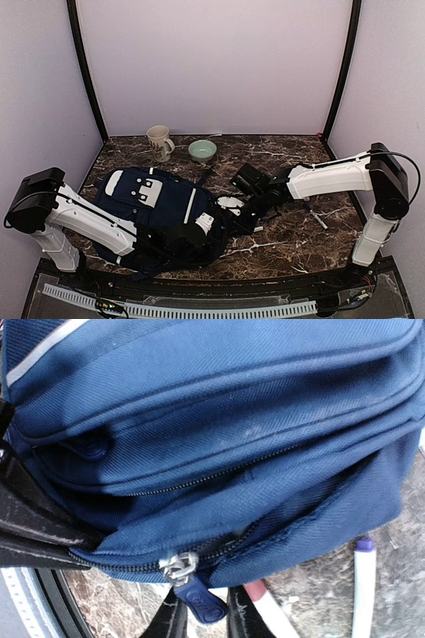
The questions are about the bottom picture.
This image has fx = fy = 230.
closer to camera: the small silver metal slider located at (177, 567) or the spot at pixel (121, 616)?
That would be the small silver metal slider located at (177, 567).

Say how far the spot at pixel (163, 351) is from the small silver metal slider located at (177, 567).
Just about 0.070 metres.

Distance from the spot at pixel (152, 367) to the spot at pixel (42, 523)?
About 0.067 metres apart.

